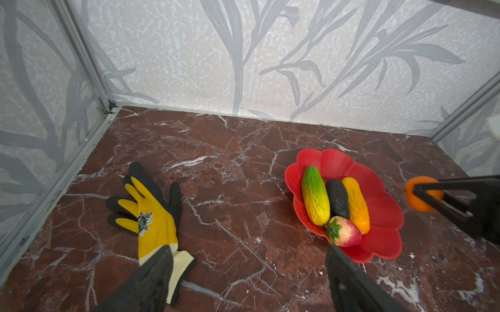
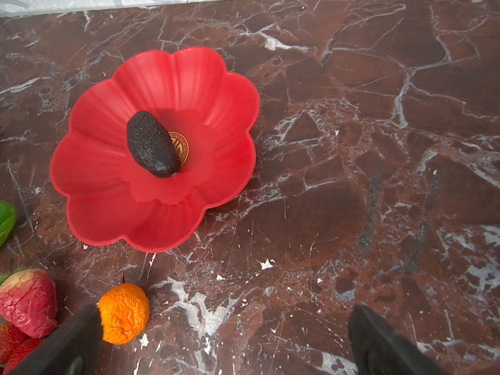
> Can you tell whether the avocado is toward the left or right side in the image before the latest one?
right
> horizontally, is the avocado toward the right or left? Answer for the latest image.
left
